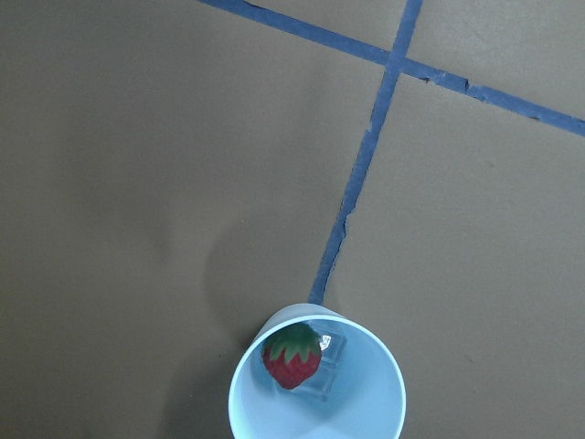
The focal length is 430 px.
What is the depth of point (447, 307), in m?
0.269
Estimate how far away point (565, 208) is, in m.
0.273
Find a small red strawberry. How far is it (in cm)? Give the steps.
Position in the image: (291, 354)
Endpoints: (268, 371), (318, 335)
Size in pixels = sqrt((318 - 268)^2 + (371 - 335)^2) = 62 px
True size: about 3.5 cm
Depth = focal length * true size / size in pixels = 430 * 3.5 / 62 = 24.3 cm
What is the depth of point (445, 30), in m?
0.269
